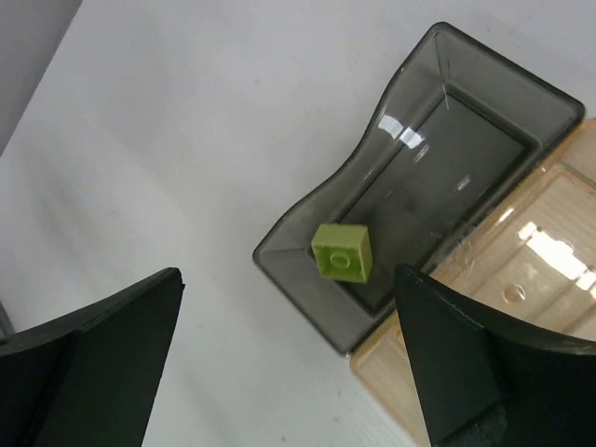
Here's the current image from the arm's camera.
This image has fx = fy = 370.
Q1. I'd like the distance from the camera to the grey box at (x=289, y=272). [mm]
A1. The depth is 225 mm.

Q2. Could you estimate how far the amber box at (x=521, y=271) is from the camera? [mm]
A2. 212 mm from the camera.

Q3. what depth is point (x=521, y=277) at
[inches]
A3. 8.4 in or so.

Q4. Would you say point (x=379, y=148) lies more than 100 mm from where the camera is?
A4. Yes.

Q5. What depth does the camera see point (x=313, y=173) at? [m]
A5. Its depth is about 0.271 m.

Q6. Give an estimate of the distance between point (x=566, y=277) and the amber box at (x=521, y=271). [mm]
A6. Around 22 mm.

